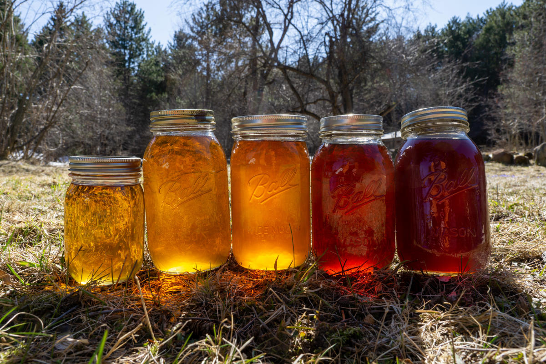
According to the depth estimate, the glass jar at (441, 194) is 17.5 inches from the camera.
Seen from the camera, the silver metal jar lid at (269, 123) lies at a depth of 18.4 inches.
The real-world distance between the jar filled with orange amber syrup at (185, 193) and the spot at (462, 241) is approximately 11.9 inches.
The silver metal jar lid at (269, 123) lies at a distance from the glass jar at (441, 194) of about 7.8 inches.
